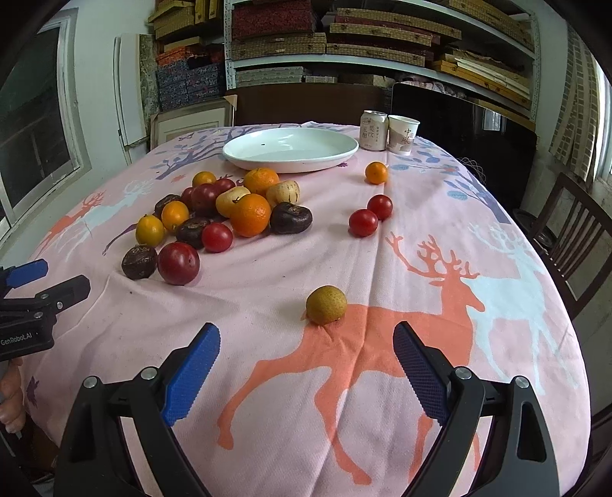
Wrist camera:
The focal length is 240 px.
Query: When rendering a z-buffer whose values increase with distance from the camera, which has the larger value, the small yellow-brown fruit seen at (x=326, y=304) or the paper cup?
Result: The paper cup
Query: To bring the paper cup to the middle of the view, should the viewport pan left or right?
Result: Right
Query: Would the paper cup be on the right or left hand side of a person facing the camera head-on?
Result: Left
